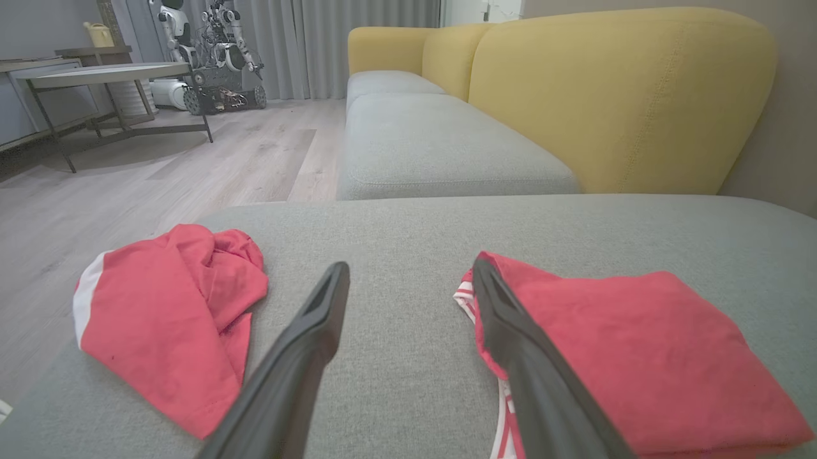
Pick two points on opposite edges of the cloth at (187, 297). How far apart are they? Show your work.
Actual size ≈ 16.6 cm
Opposite edges: (126, 380), (238, 231)
Size in the image = √((238 − 126)² + (380 − 231)²) = 186 px
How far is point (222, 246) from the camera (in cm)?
33.0
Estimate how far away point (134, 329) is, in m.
0.230
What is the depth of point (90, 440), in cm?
19.4
